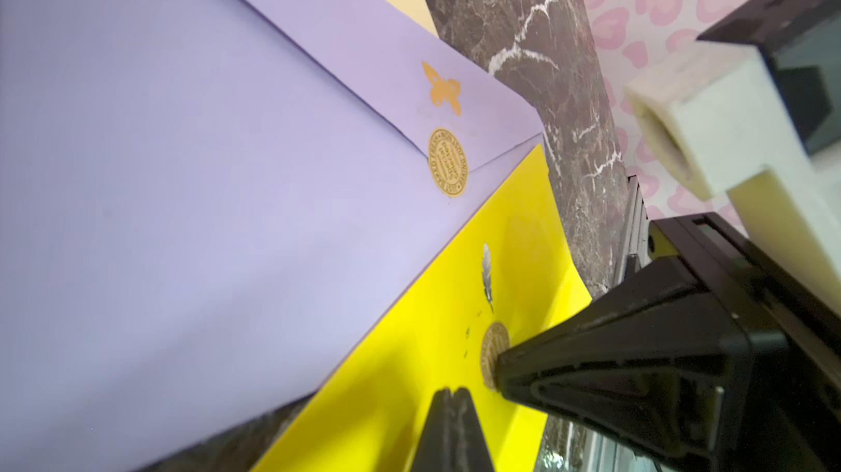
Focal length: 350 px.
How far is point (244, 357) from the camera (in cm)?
6.7
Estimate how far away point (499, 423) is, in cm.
13.2
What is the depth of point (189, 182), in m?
0.065
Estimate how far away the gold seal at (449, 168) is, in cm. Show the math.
Real size ~ 2.4 cm
Opposite edges: (436, 129), (458, 195)
Size in the image = sqrt((458 - 436)**2 + (195 - 129)**2) = 70 px
Depth = focal length * real size / size in the image = 350 * 2.4 / 70 = 12.0 cm
